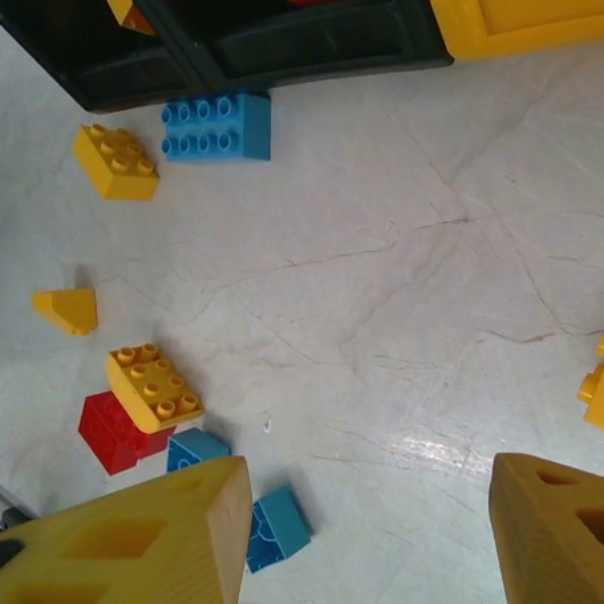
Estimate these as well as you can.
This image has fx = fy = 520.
Query: Looking from the camera, where would a wedge on the blue lego located at column 228, row 126 stop it from drifting sideways into the red lego located at column 108, row 430, right or left?
(A) left
(B) right
Result: (A) left
Query: If the photo is cropped starting at the lower edge, would the red lego located at column 108, row 430 be removed before the blue lego located at column 228, row 126?
(A) yes
(B) no
Result: (A) yes
Query: If you crop this photo from the top edge downward, is the blue lego located at column 228, row 126 the last of the two to be cut away, compared with the blue brick located at column 190, row 448?
(A) no
(B) yes
Result: (A) no
Query: A curtain drawn across the picture starting from the left side would cover which first, the blue lego located at column 228, row 126 or the red lego located at column 108, row 430?
(A) the red lego
(B) the blue lego
Result: (A) the red lego
Query: Suppose the blue brick located at column 190, row 448 moved straight down the image without any sideways drift. Would it end up in the left half of the frame?
(A) yes
(B) no
Result: (A) yes
Query: Pushed sideways the long way to the frame's border, which border does the blue brick located at column 190, row 448 hit, right or left?
(A) left
(B) right
Result: (B) right
